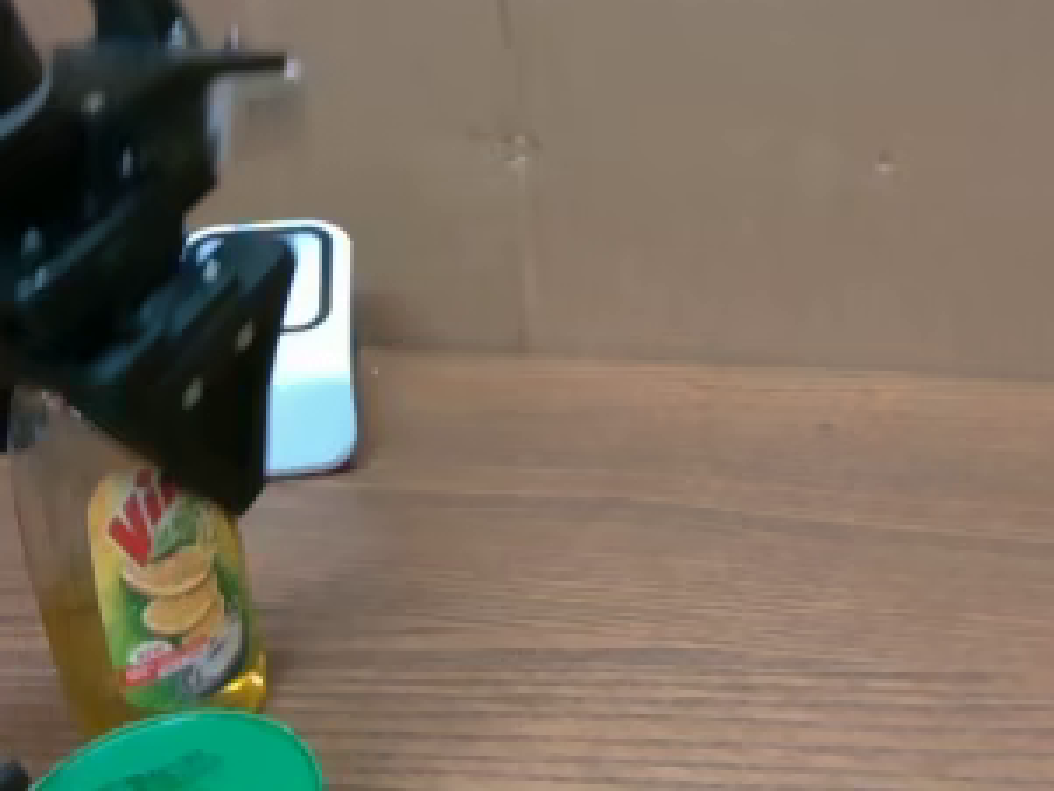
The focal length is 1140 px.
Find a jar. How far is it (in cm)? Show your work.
Pixel: (134, 561)
Edge pixels: (29, 574), (237, 528)
Size in pixels = sqrt((237 - 29)**2 + (574 - 528)**2) = 213 px
True size ~ 6.1 cm
Depth = focal length * true size / size in pixels = 1140 * 6.1 / 213 = 32.6 cm
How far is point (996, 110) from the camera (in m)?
0.558
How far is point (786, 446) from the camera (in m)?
0.550
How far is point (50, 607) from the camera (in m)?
0.340
